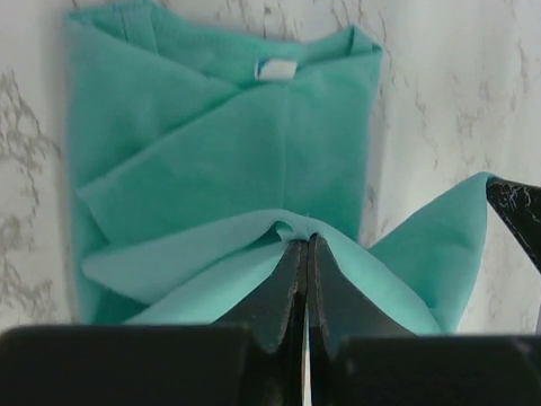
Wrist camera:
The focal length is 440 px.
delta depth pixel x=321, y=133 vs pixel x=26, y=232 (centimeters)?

around 9 cm

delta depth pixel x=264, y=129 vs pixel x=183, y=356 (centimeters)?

around 27 cm

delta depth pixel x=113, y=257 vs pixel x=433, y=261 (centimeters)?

around 4 cm

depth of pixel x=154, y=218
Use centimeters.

around 28 cm

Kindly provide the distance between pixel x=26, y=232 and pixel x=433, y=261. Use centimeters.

around 22 cm

